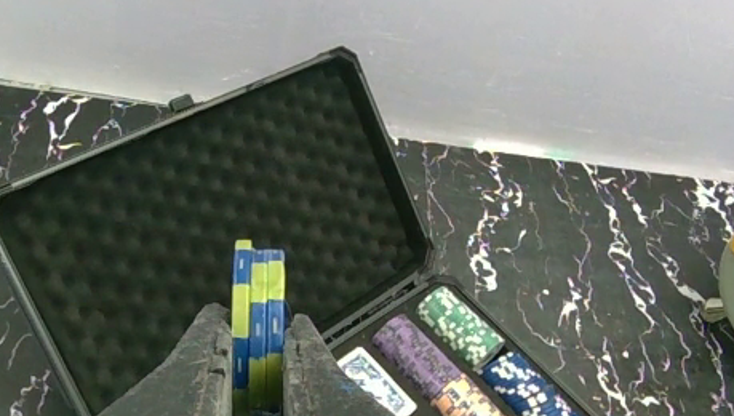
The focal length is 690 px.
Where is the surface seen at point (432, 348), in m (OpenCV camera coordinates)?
(0.050, 0.111, 0.556)

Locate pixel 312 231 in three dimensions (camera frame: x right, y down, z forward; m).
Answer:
(-0.046, 0.019, 0.573)

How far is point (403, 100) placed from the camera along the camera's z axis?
2.622ft

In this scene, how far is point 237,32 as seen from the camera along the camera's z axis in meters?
0.729

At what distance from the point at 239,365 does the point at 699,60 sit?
770mm

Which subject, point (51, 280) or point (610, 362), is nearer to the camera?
point (51, 280)

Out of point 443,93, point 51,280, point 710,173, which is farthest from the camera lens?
point 710,173

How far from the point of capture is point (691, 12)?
29.00 inches

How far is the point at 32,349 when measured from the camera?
1.775 feet

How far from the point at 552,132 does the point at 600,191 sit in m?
0.086

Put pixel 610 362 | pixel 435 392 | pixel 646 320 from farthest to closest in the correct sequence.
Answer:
pixel 646 320, pixel 610 362, pixel 435 392

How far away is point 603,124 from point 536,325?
0.279 meters

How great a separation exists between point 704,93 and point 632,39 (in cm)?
11.7

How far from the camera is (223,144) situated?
1.744ft

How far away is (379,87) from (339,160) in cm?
21.0

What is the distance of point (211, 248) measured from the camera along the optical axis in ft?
1.678

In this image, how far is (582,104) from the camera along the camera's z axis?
2.667 feet

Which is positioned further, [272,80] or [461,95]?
[461,95]

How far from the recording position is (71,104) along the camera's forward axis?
0.736 m

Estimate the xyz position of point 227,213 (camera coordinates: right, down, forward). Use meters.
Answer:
(-0.108, 0.004, 0.525)

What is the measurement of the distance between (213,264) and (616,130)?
531 millimetres

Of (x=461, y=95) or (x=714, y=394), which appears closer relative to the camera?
(x=714, y=394)

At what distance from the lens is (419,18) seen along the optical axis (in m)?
0.728
